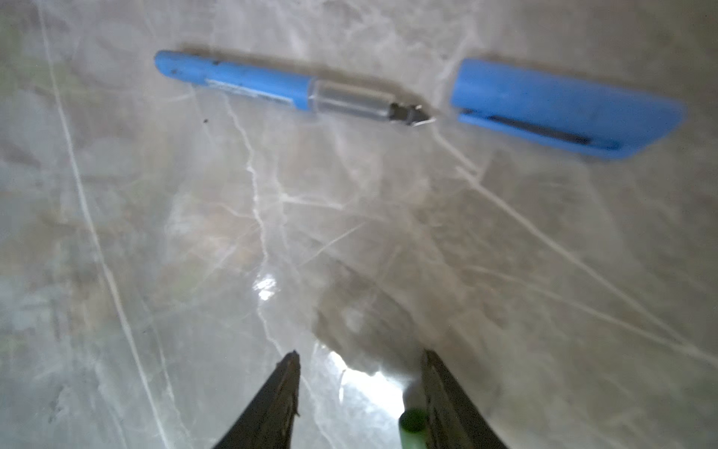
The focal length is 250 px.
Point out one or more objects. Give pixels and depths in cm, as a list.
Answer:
- blue cap (559,105): 7.2 cm
- green cap (413,425): 9.8 cm
- blue pen (240,79): 10.0 cm

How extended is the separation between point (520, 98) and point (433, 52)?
3.4 cm

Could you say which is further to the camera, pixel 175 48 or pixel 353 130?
pixel 175 48

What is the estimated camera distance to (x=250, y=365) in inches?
4.73

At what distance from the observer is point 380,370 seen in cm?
10.3

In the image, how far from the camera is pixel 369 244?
0.330 ft

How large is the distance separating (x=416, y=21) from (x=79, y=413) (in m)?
0.274

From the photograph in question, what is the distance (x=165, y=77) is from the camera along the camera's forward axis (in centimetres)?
12.2

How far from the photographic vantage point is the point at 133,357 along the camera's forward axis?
0.142 m

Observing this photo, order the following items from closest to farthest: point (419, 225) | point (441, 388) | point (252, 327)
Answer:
point (441, 388)
point (419, 225)
point (252, 327)

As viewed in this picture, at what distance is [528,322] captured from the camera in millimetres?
87

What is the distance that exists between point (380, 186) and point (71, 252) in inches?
7.44

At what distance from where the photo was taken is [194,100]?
118 millimetres

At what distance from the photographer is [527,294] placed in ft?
0.285

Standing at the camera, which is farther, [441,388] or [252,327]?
[252,327]

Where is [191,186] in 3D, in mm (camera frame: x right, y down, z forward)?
(-81, -17, 122)

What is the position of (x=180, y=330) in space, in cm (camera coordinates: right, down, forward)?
(-9.2, 5.2, 13.1)

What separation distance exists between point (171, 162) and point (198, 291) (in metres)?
0.061
